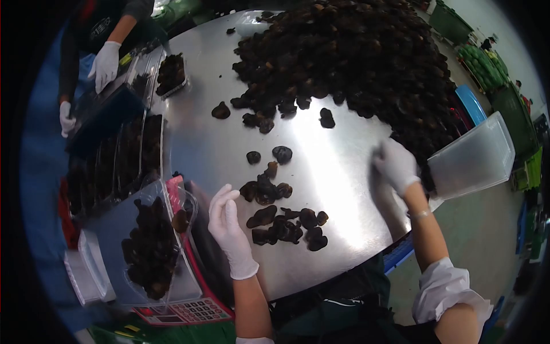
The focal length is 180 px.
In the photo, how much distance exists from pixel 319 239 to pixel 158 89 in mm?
643

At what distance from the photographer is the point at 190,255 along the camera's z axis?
0.248 meters

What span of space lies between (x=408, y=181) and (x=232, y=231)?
12.75 inches

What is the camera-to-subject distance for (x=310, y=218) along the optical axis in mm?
329

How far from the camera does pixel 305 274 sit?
31.5cm

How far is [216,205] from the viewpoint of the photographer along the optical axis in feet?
0.875

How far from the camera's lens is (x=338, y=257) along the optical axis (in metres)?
0.324

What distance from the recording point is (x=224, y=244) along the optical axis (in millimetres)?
256

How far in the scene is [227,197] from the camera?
27.6 centimetres

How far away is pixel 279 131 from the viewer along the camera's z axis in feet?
1.275

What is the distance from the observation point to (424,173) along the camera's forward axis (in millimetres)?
366

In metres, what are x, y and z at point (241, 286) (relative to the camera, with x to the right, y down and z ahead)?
(-0.082, 0.196, 0.256)

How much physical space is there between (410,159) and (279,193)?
0.921 feet

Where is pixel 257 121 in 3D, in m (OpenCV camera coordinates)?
(-0.067, -0.119, 0.376)

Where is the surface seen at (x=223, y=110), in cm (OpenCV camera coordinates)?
(-15.6, -15.6, 38.9)

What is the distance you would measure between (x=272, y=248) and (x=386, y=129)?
1.307ft

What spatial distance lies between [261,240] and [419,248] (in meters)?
0.331

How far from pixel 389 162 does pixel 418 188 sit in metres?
0.082
